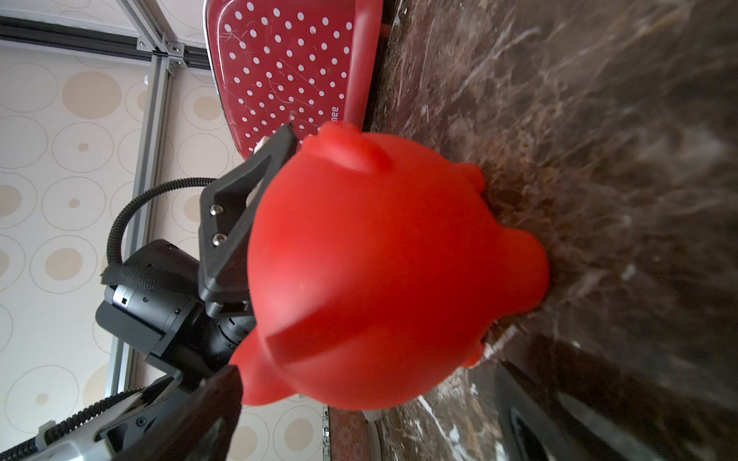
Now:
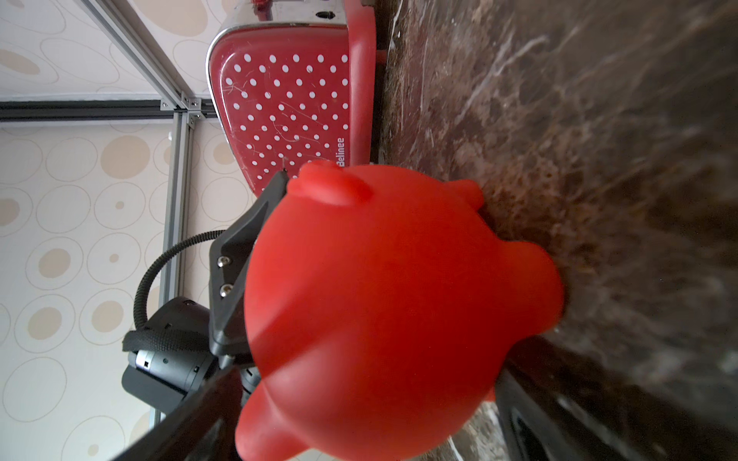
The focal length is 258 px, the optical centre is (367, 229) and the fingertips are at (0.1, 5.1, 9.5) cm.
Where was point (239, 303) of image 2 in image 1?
[235, 254]
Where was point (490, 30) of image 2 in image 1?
[493, 17]
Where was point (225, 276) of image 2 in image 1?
[218, 225]
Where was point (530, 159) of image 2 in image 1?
[512, 132]
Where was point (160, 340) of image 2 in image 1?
[144, 277]
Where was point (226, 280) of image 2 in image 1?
[219, 229]
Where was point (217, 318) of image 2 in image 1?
[209, 265]
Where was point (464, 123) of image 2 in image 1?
[459, 101]
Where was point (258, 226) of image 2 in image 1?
[256, 179]
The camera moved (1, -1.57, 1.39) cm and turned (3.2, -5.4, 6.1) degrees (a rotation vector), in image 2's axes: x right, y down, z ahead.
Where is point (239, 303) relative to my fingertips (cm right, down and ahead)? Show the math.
In image 1: (235, 254)
Lens distortion: small, but non-square pixels can throw off triangulation
Estimated depth ≈ 12.6 cm
Right of the camera ≈ -6.3 cm
Down from the camera ≈ 3.4 cm
Offset = (right, down, depth) − fingertips = (-6.3, 3.4, 12.6) − (0.1, 5.1, 9.5) = (-6.4, -1.7, 3.1) cm
If I closed now, would that point be between the fingertips? no
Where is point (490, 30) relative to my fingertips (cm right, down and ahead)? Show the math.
In image 1: (493, 17)
Lens distortion: small, but non-square pixels can throw off triangulation
Estimated depth ≈ 10.5 cm
Right of the camera ≈ 5.0 cm
Down from the camera ≈ -7.6 cm
Offset = (right, down, depth) − fingertips = (5.0, -7.6, 10.5) − (0.1, 5.1, 9.5) = (4.9, -12.7, 1.0) cm
If I closed now, would that point be between the fingertips? no
